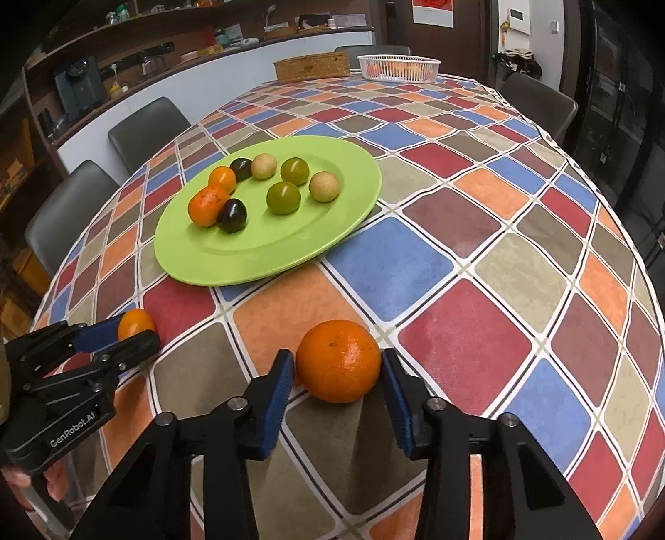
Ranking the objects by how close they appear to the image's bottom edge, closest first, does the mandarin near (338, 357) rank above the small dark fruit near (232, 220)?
yes
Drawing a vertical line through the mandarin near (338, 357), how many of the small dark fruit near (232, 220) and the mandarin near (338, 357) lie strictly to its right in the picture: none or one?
none
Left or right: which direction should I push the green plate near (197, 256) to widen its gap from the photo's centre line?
left
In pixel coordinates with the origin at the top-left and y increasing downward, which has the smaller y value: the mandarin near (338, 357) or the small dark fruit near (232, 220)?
the small dark fruit
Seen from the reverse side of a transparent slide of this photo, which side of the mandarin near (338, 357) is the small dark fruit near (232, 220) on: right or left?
right
